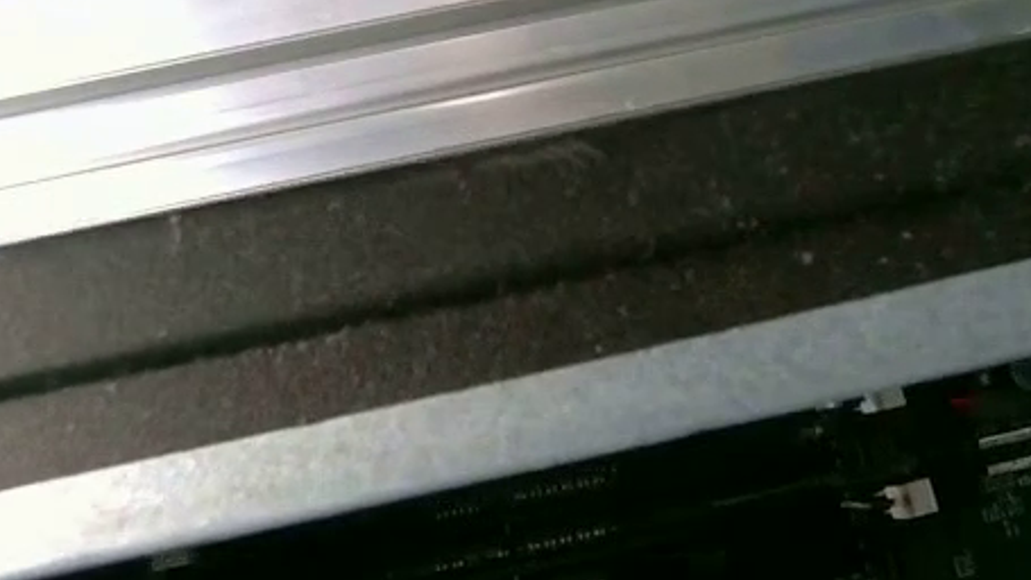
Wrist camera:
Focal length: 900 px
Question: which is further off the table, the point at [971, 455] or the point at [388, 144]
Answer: The point at [971, 455]

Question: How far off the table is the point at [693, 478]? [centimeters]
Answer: 2.5 centimeters

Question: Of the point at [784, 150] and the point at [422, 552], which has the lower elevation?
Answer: The point at [422, 552]

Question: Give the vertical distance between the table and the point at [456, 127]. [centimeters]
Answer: 0.0 centimeters

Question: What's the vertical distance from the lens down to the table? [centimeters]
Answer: 22.4 centimeters

